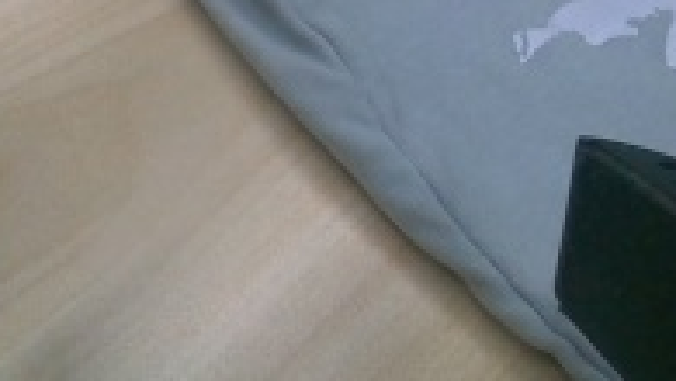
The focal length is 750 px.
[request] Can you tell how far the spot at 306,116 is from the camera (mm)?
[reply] 141 millimetres
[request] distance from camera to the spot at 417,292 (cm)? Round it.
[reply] 13 centimetres
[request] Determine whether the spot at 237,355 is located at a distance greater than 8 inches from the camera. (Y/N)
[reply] N
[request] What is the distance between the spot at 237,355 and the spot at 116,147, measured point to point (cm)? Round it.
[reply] 5 centimetres
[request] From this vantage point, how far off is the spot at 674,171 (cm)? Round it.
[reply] 9 centimetres
